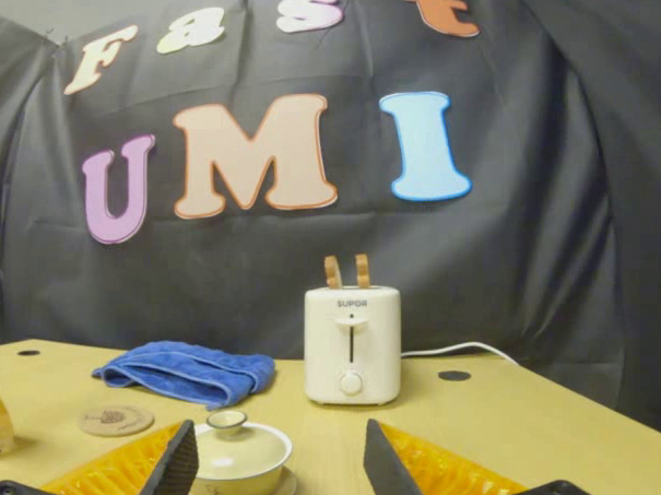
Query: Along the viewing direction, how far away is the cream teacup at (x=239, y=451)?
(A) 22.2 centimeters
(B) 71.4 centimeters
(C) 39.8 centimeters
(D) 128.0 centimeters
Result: (A) 22.2 centimeters
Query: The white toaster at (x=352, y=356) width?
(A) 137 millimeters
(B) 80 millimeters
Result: (A) 137 millimeters
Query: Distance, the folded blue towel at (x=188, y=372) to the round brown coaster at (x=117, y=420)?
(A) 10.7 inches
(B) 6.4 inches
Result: (B) 6.4 inches
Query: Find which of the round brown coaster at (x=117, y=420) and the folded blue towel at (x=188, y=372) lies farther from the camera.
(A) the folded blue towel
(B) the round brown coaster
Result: (A) the folded blue towel
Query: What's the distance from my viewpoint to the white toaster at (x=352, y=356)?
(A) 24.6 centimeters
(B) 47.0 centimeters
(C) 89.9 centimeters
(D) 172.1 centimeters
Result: (B) 47.0 centimeters
